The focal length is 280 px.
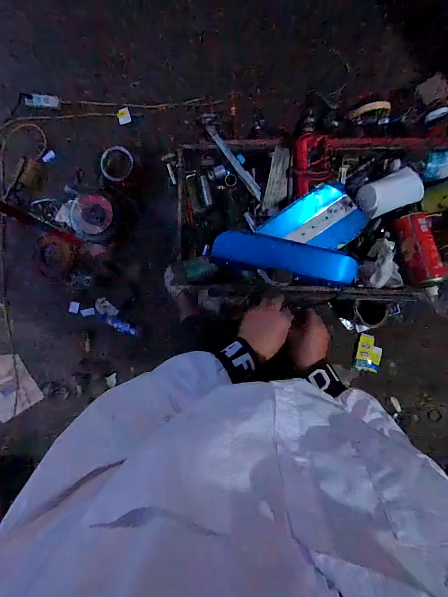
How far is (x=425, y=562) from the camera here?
197mm

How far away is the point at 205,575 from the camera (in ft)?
0.541

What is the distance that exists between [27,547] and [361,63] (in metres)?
0.945

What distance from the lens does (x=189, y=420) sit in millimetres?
268

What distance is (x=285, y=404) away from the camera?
29.8cm

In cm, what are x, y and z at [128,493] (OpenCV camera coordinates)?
(-7.2, 14.6, 20.8)

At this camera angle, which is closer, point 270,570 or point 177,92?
point 270,570

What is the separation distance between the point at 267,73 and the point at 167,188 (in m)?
0.346

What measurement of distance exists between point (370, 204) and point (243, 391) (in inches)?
21.76

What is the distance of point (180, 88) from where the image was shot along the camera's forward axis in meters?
0.630

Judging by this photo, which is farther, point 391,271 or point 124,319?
point 391,271

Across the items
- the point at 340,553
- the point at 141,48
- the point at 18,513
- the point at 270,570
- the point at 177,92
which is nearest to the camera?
the point at 270,570

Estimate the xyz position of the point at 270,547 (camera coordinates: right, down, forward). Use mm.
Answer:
(29, 162, 184)

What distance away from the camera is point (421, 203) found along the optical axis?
2.262 ft

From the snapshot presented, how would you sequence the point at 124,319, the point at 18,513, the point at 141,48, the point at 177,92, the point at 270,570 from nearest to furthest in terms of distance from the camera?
the point at 270,570
the point at 18,513
the point at 124,319
the point at 141,48
the point at 177,92

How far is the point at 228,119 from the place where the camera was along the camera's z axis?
2.251 feet

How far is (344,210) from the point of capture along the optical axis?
65.3cm

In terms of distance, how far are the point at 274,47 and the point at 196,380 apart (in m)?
0.721

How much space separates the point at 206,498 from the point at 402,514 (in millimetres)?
153

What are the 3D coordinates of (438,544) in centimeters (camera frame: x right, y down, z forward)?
(15.2, 17.6, 20.7)

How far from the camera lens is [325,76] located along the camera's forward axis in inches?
25.72

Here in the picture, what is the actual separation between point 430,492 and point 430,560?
0.056 meters

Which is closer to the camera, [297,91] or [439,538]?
[439,538]
